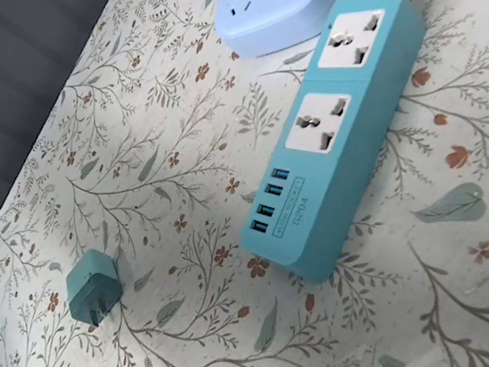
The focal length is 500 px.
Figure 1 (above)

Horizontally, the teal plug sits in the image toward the left.
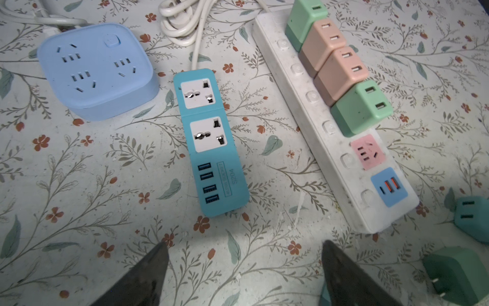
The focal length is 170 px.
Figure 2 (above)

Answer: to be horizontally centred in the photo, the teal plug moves left.
